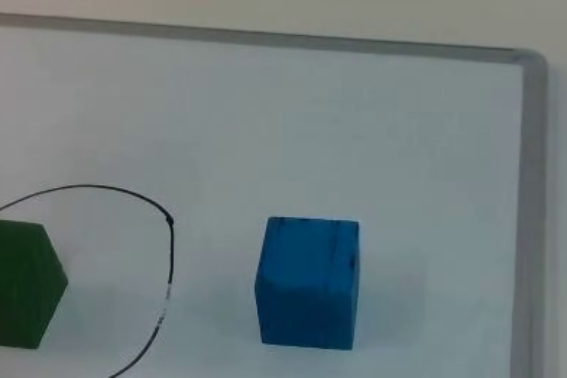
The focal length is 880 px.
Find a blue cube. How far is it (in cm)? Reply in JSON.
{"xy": [307, 280], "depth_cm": 43.0}
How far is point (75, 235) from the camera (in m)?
0.528
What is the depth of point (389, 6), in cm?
68.8
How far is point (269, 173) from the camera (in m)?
0.559
